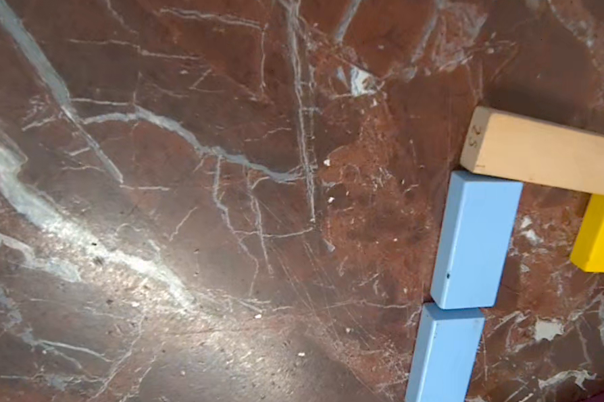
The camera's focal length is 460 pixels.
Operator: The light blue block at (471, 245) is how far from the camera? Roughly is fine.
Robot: ~208 mm
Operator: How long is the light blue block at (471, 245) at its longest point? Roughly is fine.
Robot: ~61 mm
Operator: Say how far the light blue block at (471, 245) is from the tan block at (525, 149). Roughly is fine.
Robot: ~45 mm
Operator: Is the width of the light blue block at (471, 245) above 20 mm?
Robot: yes
